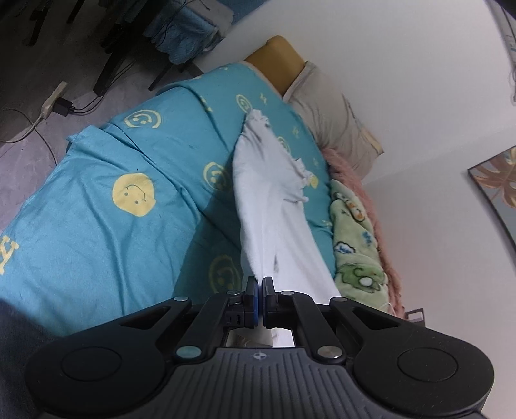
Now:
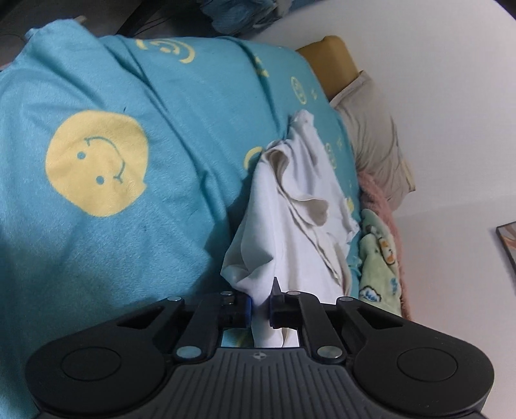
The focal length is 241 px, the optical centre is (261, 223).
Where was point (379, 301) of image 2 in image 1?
[353, 253]
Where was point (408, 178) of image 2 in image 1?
[373, 143]
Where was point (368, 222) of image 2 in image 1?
[335, 190]
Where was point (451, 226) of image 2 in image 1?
[424, 177]
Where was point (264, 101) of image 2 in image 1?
[212, 130]
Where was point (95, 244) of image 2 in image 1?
[141, 226]
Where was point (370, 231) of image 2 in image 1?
[337, 197]
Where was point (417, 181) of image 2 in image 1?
[384, 143]
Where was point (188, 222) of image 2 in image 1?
[177, 212]
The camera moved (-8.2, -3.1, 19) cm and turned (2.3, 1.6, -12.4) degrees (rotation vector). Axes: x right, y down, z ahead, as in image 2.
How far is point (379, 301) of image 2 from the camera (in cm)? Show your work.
Same point in image 1: (353, 253)
Lens distortion: too large to triangulate
Estimated depth ~ 64.9 cm
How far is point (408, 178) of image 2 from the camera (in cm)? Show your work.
Same point in image 1: (373, 143)
Lens distortion: too large to triangulate
Estimated depth ~ 109.2 cm
